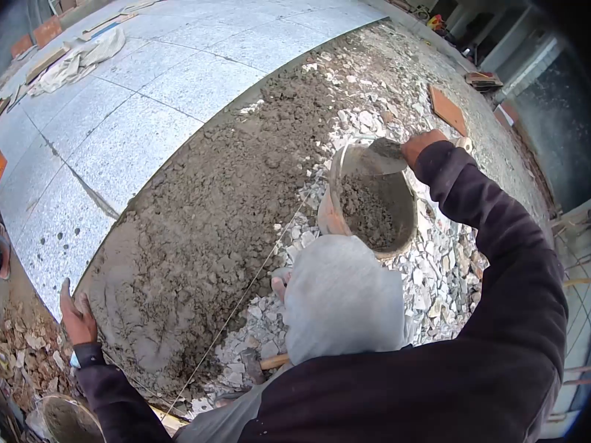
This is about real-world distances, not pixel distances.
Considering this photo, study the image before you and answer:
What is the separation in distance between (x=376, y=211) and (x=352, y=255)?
0.48 metres

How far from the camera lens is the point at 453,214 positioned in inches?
10.41

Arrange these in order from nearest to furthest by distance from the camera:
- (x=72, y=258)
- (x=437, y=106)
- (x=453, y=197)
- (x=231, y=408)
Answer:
1. (x=453, y=197)
2. (x=231, y=408)
3. (x=72, y=258)
4. (x=437, y=106)

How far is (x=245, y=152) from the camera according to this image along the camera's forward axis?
2.371 feet

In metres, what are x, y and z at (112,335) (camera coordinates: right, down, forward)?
(-0.471, 0.291, 0.390)

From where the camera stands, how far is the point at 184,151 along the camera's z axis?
640mm

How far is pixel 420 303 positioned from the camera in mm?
732

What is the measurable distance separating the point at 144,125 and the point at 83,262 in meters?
0.49

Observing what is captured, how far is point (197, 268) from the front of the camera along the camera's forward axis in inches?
20.55

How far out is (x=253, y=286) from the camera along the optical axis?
58.4cm

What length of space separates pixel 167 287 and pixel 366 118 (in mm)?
1074

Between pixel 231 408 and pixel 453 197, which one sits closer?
pixel 453 197

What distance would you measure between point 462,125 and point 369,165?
1632mm

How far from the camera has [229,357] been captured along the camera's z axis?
1.709ft

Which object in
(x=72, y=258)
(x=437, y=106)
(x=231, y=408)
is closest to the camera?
(x=231, y=408)

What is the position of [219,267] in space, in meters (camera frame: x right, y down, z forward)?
(-0.189, 0.114, 0.541)

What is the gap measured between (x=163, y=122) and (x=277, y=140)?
41.3 centimetres

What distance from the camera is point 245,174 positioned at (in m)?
0.70

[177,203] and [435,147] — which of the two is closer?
[435,147]

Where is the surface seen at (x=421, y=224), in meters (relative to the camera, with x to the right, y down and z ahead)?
(0.542, 0.002, 0.869)

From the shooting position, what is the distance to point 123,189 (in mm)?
519

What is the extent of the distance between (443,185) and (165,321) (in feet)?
2.06
